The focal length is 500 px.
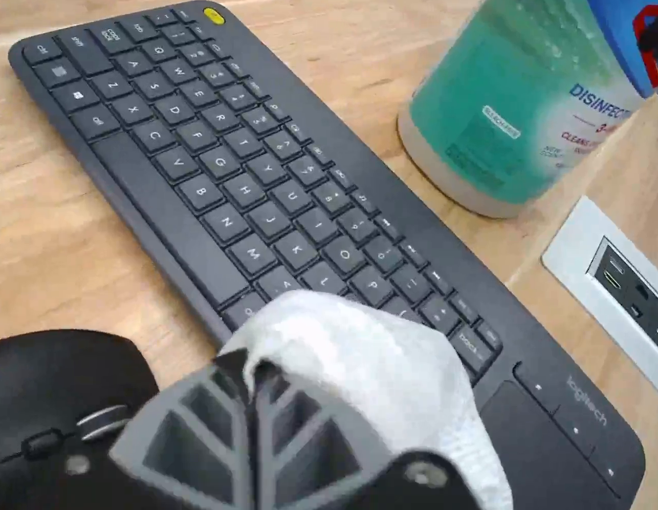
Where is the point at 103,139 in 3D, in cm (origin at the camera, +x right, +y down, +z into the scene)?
(-9.5, -5.0, 19.8)

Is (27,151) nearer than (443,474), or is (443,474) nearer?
(443,474)

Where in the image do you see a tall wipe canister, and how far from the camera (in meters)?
(585, 32), 0.225 meters

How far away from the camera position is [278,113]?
0.829 feet

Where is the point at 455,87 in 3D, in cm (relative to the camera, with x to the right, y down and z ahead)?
(7.2, -9.4, 28.2)

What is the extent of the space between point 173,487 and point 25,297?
0.430 ft

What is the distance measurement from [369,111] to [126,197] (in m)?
0.192

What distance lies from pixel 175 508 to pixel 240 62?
247 mm

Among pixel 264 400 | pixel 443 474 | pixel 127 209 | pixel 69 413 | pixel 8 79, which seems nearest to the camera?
pixel 443 474

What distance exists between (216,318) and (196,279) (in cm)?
1.7

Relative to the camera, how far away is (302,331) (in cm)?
13.2

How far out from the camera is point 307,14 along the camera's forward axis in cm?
37.4

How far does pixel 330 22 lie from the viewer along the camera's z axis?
15.04 inches

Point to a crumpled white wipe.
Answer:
(366,373)

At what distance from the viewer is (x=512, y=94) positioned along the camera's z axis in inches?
10.19

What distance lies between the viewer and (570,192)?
15.64 inches

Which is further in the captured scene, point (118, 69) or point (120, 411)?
point (118, 69)

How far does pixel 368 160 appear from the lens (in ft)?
0.867

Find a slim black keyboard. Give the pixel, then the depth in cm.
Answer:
[239,173], 22.1 cm

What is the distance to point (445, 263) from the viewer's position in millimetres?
246
